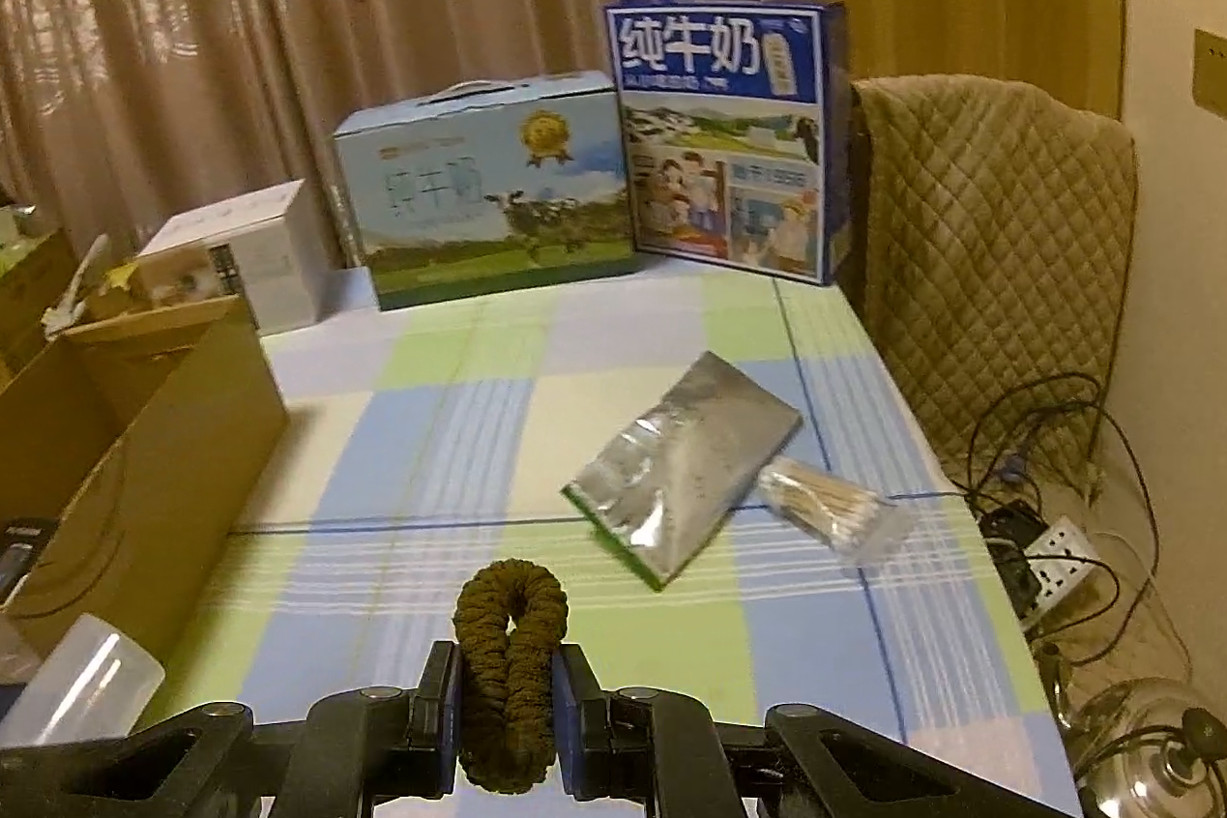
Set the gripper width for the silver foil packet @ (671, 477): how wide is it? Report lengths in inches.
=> Something like 3.2 in.
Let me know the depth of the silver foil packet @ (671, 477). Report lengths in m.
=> Somewhere near 0.426 m.
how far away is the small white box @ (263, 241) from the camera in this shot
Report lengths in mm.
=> Looks like 682 mm.
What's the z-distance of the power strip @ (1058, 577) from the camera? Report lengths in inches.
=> The depth is 24.4 in.
